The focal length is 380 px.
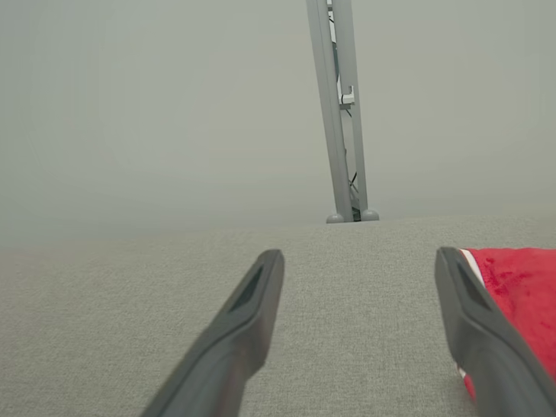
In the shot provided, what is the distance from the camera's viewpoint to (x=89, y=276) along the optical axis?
52.5 centimetres

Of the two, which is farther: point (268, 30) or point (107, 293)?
point (268, 30)

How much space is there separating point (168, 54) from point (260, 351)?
76.9 cm

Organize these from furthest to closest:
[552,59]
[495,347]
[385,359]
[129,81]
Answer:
1. [129,81]
2. [552,59]
3. [385,359]
4. [495,347]

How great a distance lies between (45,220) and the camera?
0.965 metres

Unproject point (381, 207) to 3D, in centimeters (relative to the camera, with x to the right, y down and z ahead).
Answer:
(22.5, -0.3, 79.9)

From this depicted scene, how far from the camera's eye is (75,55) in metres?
0.799

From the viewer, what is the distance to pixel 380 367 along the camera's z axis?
277 mm

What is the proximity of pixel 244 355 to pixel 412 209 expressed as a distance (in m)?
0.756

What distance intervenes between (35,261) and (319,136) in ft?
1.652

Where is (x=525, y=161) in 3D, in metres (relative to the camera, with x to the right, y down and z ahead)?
(0.491, -0.098, 0.679)

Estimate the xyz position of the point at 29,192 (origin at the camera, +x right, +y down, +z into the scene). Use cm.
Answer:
(-53.6, -3.3, 94.1)

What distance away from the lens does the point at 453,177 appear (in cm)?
73.0

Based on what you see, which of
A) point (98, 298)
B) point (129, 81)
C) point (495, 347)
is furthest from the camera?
point (129, 81)

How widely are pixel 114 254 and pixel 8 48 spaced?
518 mm

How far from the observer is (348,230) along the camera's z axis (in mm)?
501

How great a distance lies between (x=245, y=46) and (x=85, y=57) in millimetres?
306

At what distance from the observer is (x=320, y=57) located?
710mm

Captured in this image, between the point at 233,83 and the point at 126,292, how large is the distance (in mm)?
454

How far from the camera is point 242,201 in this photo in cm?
85.2

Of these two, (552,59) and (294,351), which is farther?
(552,59)

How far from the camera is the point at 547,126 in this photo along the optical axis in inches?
25.32

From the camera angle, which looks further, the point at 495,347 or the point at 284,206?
the point at 284,206
